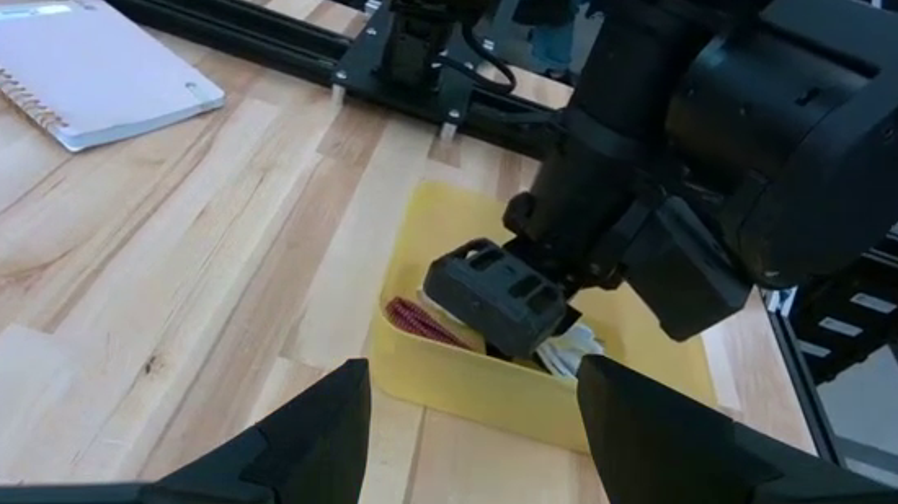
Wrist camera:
Q: in the cam frame, jaws up or down toward the spiral notebook
A: up
Q: What is the lateral distance, with direction, from the gripper tips to the spiral notebook, in millimetres? Just the number. Positive means right.
A: -254
Q: Question for the scene: gripper goes 400mm ahead in its facing direction — is the spiral notebook still beyond it? (yes/no)
A: no
